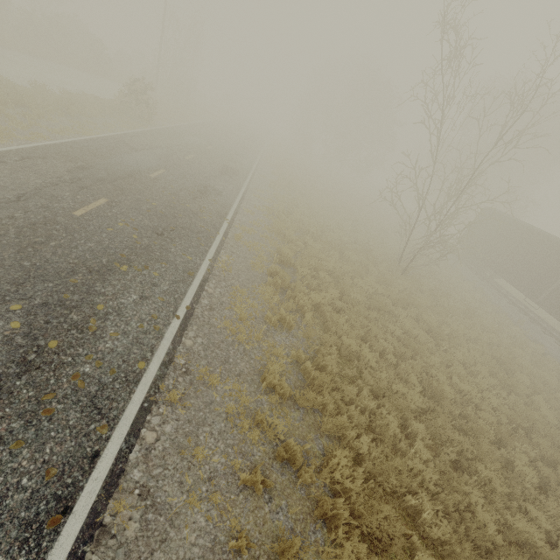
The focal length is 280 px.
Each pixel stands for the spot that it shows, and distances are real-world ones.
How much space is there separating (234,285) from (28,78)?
22558 millimetres

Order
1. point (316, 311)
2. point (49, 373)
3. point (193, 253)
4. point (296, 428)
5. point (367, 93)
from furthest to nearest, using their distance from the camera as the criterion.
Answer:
point (367, 93) → point (316, 311) → point (193, 253) → point (296, 428) → point (49, 373)

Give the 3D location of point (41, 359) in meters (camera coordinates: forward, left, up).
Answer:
(4.33, 3.69, -1.23)

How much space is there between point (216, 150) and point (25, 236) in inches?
692

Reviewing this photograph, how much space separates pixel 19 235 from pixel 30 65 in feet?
83.7

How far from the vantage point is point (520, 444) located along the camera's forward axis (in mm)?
7867

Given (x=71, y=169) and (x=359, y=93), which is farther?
(x=359, y=93)

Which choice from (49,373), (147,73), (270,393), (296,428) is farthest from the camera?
(147,73)

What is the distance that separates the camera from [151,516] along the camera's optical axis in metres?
3.60

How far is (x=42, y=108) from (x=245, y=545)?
1936 centimetres

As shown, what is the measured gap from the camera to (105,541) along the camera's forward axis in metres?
3.25

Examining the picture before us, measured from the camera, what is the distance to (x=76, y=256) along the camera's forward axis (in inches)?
250

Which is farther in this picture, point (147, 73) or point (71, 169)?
point (147, 73)

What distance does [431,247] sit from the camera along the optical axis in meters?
14.7

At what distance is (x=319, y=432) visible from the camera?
568 cm

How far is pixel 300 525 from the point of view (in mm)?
4207

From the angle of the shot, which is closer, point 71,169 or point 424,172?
point 71,169

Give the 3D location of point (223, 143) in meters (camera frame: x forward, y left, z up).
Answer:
(24.81, 5.00, 12.06)

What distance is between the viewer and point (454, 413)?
786 centimetres

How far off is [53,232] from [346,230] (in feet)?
52.6

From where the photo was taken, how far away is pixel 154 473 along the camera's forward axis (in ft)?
13.0
